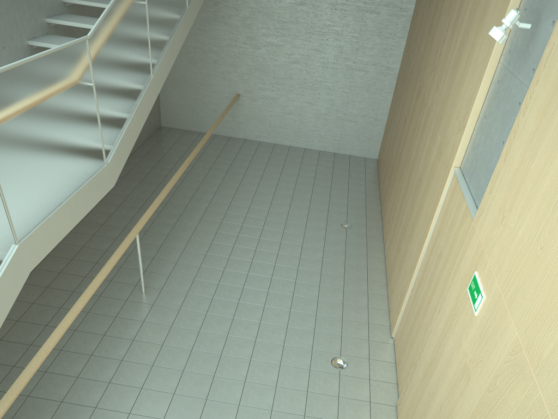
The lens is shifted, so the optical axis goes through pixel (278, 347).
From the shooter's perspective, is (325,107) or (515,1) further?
(325,107)

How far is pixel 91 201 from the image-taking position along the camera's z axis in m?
4.17

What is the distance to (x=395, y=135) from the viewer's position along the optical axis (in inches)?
307

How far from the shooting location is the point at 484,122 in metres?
3.68

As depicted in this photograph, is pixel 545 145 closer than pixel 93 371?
Yes

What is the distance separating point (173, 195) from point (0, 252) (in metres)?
4.95

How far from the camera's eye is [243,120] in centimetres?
968

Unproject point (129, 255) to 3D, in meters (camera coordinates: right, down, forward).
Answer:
(-2.01, -1.25, 6.22)

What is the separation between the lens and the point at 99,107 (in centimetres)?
407

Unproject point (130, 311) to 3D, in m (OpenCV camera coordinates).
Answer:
(-1.72, -0.43, 5.37)

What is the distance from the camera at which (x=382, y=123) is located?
30.8 ft

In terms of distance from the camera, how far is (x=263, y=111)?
9.52 meters

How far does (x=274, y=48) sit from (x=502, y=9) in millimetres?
6380

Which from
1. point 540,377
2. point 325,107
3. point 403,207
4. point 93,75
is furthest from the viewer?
point 325,107

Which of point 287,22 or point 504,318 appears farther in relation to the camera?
point 287,22

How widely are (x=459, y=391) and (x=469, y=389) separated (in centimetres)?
17

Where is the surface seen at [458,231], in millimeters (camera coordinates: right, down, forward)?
(1451, -941, 3741)

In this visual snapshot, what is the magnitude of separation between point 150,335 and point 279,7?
696 centimetres

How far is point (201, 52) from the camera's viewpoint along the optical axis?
8.96m

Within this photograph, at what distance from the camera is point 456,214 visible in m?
3.86

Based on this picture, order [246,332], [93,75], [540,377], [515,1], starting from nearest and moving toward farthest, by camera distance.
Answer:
1. [540,377]
2. [515,1]
3. [93,75]
4. [246,332]

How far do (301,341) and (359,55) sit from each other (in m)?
6.48

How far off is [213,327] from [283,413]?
144cm
